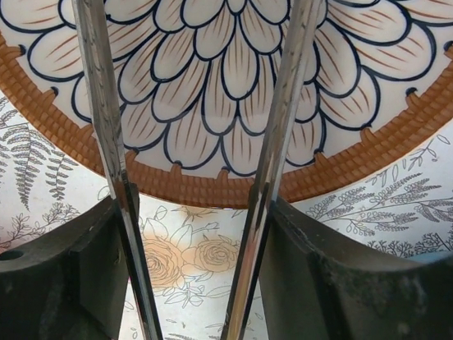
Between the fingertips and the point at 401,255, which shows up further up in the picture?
the fingertips
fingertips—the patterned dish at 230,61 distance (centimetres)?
5.9
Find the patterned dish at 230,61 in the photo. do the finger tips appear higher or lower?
lower
